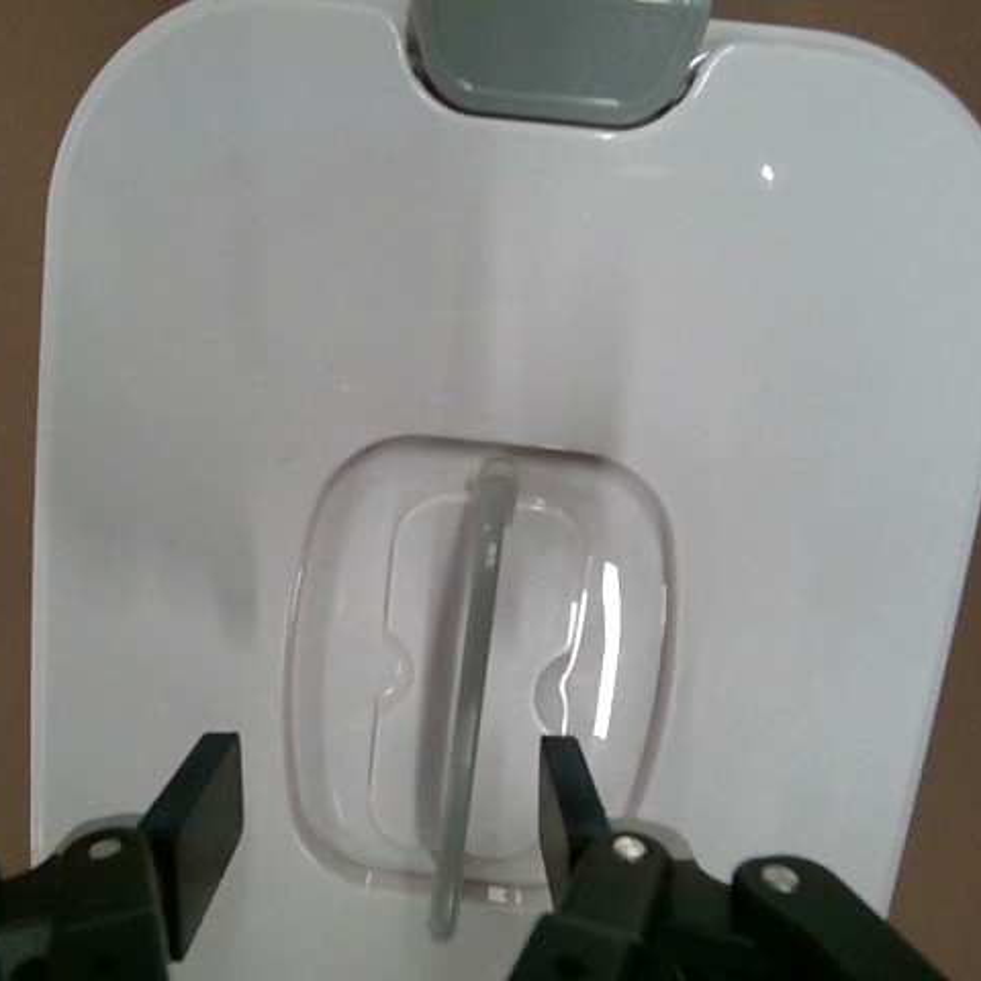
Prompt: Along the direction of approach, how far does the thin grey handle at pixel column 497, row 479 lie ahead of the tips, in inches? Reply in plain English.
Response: The along-axis distance from the fingertips to the thin grey handle works out to 1.3 inches.

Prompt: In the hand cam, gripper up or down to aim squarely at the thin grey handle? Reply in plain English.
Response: Judging by the wrist camera, the tool tip reaches alignment with the thin grey handle by moving up.

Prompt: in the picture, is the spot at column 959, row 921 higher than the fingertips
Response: No.

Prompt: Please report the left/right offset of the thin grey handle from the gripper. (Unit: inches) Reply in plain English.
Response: Seen from the wrist camera, the thin grey handle is offset from the fingertips by 1.0 inches to the right.

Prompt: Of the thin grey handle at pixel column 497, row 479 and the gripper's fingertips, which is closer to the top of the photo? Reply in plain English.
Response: The thin grey handle at pixel column 497, row 479 is nearer the top of the photo than the gripper's fingertips.

